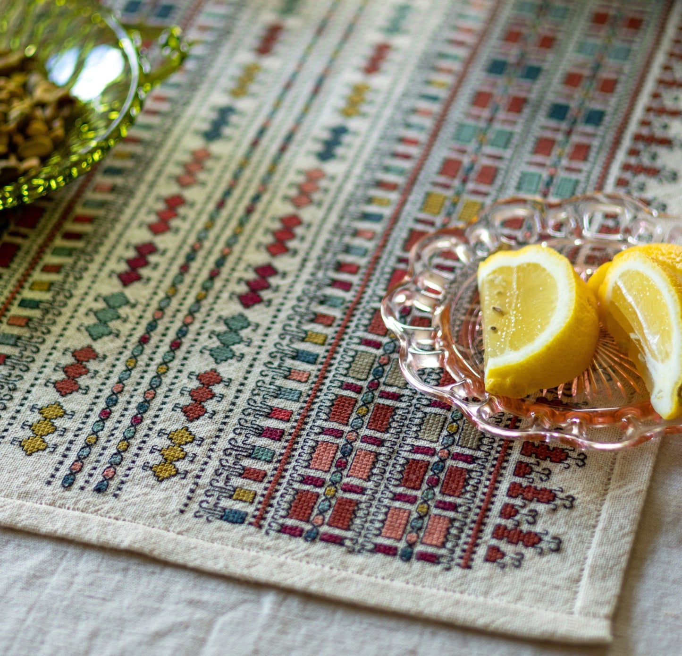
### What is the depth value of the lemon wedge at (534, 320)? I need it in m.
0.497 m

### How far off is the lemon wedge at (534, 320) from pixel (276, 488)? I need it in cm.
12.5 cm

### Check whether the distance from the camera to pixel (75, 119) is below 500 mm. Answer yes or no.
no

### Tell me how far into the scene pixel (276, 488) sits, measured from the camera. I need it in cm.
49.8 cm

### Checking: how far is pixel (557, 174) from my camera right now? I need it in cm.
60.9 cm

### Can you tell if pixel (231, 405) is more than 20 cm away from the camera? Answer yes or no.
yes

